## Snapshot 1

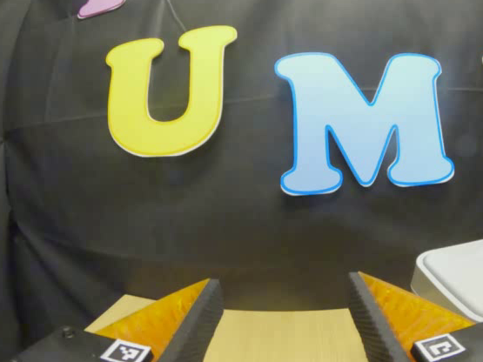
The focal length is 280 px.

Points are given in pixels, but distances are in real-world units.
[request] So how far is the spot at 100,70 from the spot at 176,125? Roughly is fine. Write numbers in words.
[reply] twelve inches
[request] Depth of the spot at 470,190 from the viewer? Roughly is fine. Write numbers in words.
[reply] nineteen inches
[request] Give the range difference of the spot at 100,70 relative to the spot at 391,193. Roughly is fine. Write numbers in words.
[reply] four inches
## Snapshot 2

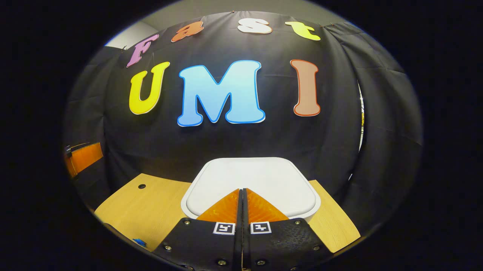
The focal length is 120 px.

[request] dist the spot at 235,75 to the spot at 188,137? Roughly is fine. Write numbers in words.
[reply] fourteen inches
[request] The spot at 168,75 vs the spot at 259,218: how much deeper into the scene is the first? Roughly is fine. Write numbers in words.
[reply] thirteen inches
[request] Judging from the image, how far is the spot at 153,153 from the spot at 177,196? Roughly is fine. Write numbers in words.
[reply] eleven inches
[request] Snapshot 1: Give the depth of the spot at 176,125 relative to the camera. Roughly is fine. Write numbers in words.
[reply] twenty-three inches
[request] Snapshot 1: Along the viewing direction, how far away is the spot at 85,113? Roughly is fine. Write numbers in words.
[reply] twenty-five inches
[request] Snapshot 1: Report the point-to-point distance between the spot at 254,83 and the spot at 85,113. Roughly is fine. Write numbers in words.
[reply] eighteen inches
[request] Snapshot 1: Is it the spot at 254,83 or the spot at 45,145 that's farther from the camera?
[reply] the spot at 45,145
